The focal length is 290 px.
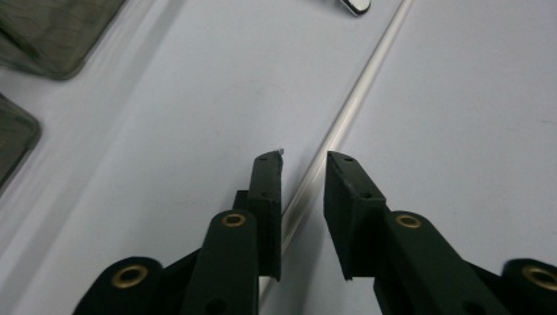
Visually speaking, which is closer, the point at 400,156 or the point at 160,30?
the point at 400,156

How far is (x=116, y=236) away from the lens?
114 millimetres

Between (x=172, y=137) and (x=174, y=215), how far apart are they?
0.121 feet

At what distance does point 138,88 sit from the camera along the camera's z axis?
0.465 feet

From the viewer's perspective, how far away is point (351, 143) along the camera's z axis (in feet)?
0.435

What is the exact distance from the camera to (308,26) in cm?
16.1

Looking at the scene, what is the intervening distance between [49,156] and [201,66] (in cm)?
8.1

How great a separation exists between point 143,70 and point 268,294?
12.3 cm

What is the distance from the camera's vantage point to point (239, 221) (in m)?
0.070

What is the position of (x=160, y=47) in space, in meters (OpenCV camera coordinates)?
(-0.063, -0.059, 0.152)

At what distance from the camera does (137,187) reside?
0.401 ft

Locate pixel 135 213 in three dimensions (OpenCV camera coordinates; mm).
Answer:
(-59, 23, 118)

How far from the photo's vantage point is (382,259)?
72mm

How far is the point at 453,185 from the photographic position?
4.93 inches

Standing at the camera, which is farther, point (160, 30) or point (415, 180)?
point (160, 30)

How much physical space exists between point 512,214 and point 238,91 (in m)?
0.135
